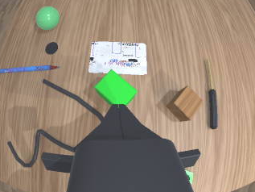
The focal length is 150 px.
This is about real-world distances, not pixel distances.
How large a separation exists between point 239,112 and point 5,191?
5.433 feet

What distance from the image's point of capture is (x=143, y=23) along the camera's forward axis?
234 millimetres

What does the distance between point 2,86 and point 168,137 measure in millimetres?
282

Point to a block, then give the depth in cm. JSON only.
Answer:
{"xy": [115, 89], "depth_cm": 16.4}

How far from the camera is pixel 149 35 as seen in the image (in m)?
0.229

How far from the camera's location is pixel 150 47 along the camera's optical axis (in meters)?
0.224

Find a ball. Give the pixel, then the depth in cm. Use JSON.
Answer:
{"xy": [47, 17], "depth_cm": 18.6}

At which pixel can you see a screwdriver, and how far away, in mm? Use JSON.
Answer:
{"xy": [212, 101], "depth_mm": 200}

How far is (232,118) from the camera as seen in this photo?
20.9cm

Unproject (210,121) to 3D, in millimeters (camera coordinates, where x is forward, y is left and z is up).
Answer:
(199, -126, -40)

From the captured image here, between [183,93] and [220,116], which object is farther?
[220,116]

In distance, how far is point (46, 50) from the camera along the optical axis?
8.21 inches

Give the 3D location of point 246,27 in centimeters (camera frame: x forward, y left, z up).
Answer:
(26.2, -31.1, 15.7)

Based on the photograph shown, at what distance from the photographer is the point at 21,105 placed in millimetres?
188

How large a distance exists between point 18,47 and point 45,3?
0.376 feet

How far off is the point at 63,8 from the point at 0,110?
226 millimetres

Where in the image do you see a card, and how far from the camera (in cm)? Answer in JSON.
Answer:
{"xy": [118, 58], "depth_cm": 21.5}

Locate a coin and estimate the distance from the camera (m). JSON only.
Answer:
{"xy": [51, 47], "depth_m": 0.210}

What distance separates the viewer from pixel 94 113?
0.624 ft

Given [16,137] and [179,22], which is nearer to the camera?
[16,137]

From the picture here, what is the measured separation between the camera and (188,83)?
0.215m

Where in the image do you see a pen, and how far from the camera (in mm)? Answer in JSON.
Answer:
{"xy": [25, 68], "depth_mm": 194}
